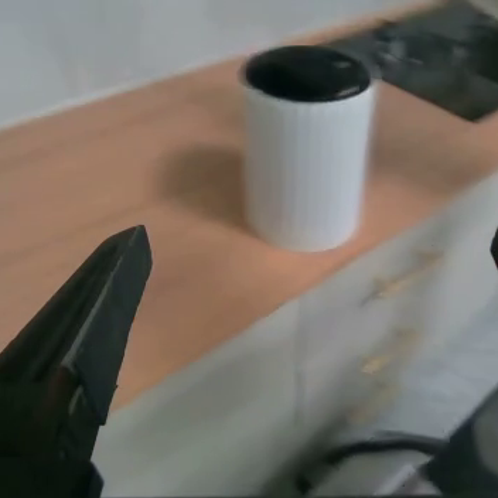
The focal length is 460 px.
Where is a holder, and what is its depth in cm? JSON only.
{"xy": [309, 142], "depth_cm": 46.6}
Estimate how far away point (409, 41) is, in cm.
108.0
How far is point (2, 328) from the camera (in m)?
0.486
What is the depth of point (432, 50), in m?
1.051
